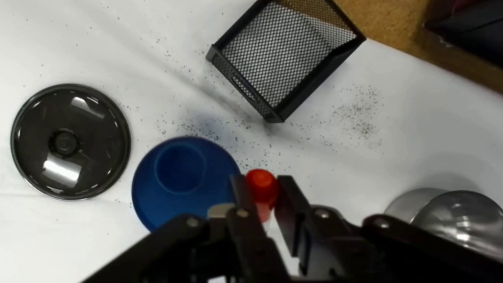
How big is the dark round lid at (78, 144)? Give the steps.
Real span ≈ 11.8 cm
Endpoints: (15, 119), (126, 164)
Apparent span = √((126 − 15)² + (164 − 119)²) = 120 px
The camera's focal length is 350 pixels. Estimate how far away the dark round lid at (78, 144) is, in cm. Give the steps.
Distance = focal length × real span ÷ apparent span = 350 × 11.8 ÷ 120 = 34.4 cm
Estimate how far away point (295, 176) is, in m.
0.39
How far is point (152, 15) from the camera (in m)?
0.36
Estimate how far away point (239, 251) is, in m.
0.10
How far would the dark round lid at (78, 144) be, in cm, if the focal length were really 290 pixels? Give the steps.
Distance = focal length × real span ÷ apparent span = 290 × 11.8 ÷ 120 = 28.5 cm
